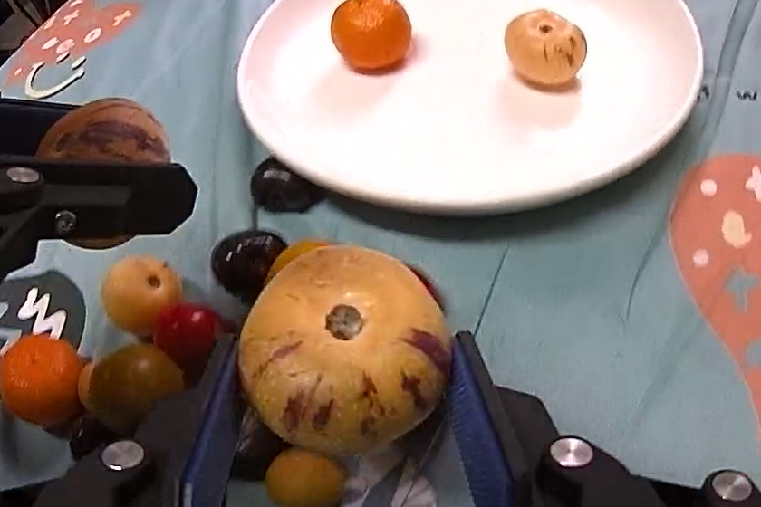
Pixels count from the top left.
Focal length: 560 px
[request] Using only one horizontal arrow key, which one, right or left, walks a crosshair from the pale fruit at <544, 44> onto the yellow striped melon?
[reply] left
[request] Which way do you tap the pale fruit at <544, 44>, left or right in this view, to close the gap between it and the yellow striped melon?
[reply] left
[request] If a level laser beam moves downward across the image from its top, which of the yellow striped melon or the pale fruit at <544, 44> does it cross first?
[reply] the pale fruit
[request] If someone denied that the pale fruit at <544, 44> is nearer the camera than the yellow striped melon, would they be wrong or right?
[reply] right
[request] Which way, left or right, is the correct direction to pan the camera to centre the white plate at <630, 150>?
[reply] right
